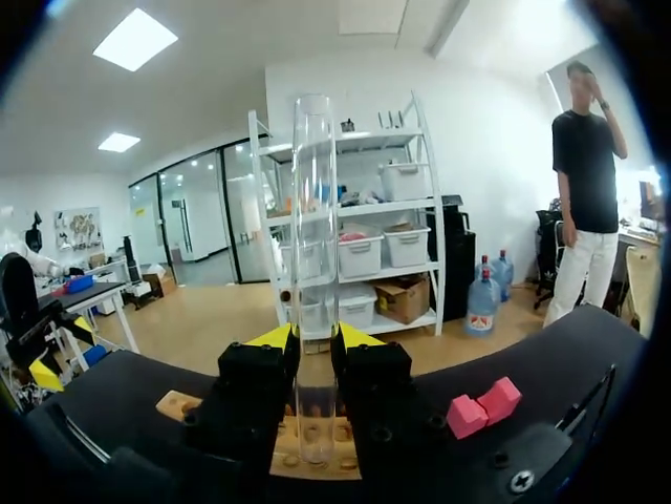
Based on this photo, what's the distance between the point at column 196, row 123 and the test tube at column 315, row 272?
(a) 399 cm
(b) 113 cm
(c) 212 cm
(d) 60 cm

a

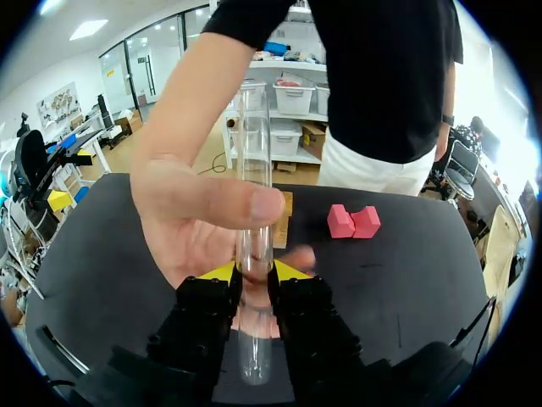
Based on this photo, what's the distance between the point at column 255, row 272 and the pink block at column 357, row 220?
(a) 11 cm
(b) 25 cm
(c) 5 cm

b

